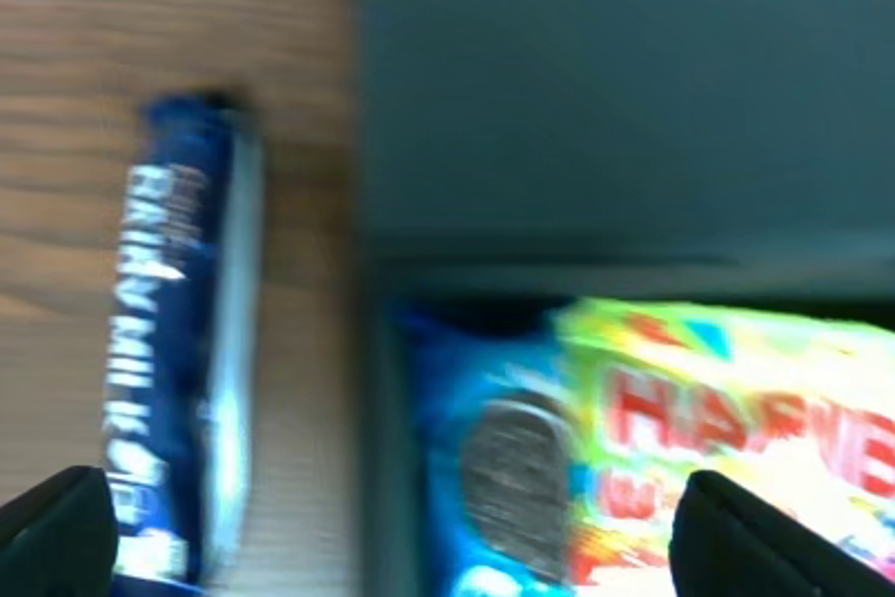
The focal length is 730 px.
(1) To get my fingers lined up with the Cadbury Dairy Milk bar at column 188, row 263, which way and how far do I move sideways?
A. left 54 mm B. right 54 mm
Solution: A.
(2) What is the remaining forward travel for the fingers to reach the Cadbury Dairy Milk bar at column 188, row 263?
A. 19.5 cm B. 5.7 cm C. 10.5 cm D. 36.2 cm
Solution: C.
